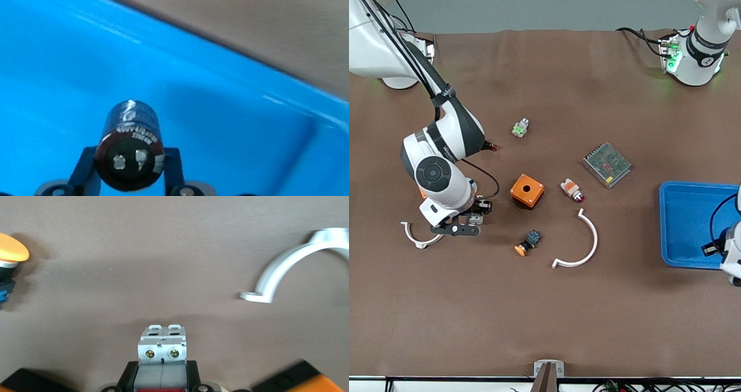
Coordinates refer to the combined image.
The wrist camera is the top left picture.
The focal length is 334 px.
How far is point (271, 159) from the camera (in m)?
0.241
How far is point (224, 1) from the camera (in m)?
0.217
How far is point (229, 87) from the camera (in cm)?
23.1
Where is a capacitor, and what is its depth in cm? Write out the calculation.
Position in the image: (128, 146)
Endpoints: (97, 145), (163, 145)
Apparent size = 163 - 97 = 66 px
Actual size ≈ 2.8 cm
Distance = focal length × actual size / apparent size = 334 × 2.8 / 66 = 14.2 cm
